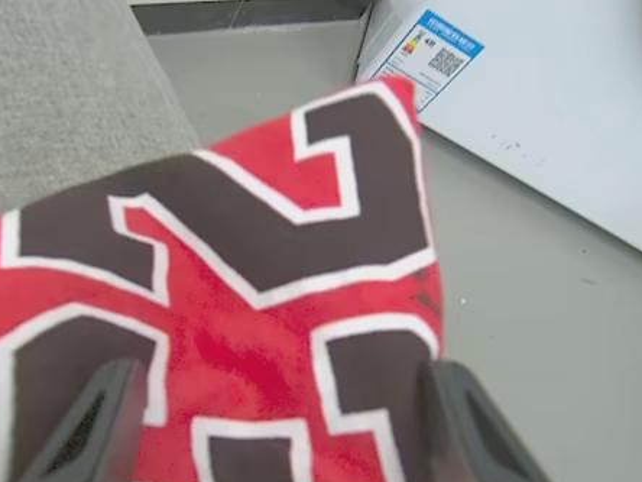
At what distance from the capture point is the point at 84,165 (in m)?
0.19

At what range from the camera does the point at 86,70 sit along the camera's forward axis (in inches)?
8.20

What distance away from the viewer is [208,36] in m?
0.69

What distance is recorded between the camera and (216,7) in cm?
67.3

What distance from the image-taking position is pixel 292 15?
73.7cm

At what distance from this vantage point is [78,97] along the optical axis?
0.656 ft

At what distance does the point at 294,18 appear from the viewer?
0.74m
